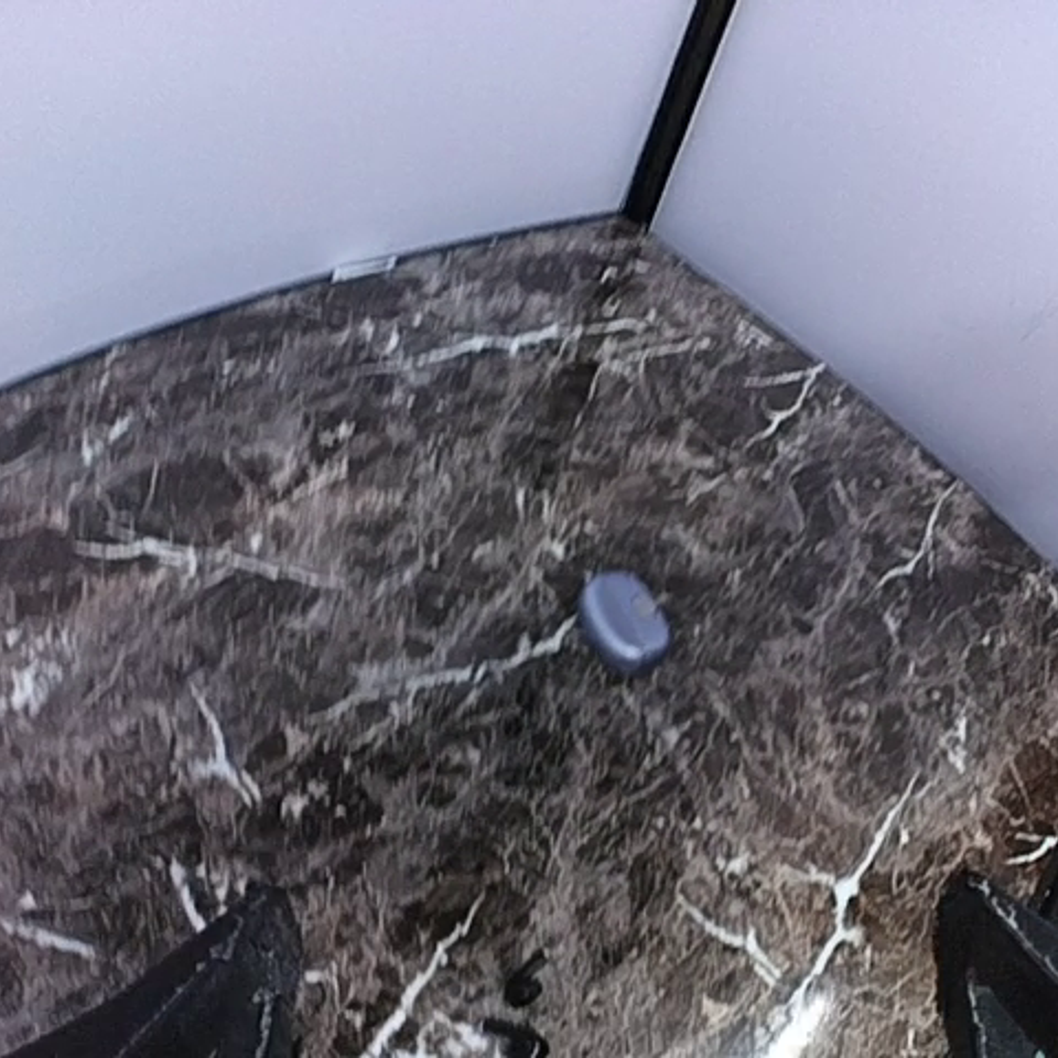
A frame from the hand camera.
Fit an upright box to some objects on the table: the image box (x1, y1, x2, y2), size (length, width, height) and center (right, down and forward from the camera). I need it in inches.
blue oval object: [580, 571, 670, 677], [2.3, 1.7, 1.1], [2.0, 2.2, 16.7] in

